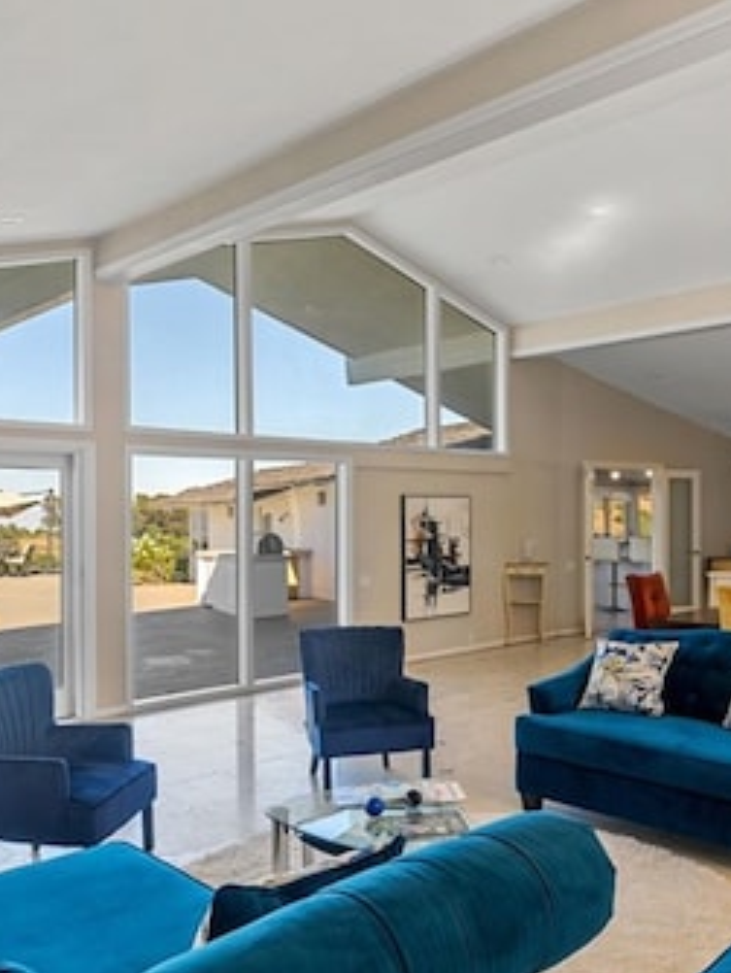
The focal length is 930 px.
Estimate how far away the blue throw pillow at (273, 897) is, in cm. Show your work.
Opposite edges: (197, 933), (407, 840)
Physical size: about 41.9 cm
Size in the image = sqrt((407 - 197)^2 + (933 - 840)^2) = 230 px
Depth = focal length * physical size / size in the image = 930 * 41.9 / 230 = 169.4 cm
